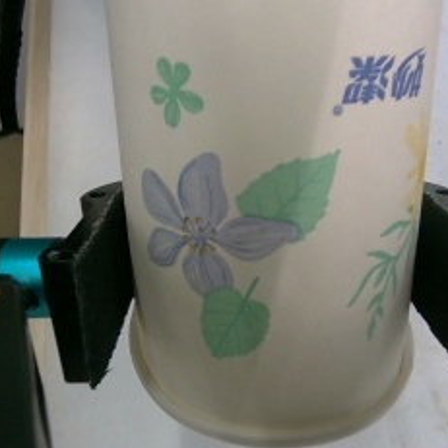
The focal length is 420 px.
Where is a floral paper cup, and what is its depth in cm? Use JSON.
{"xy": [268, 210], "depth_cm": 7.3}
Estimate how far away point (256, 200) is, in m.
0.073
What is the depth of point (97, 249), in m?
0.083
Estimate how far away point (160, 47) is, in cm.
6.9
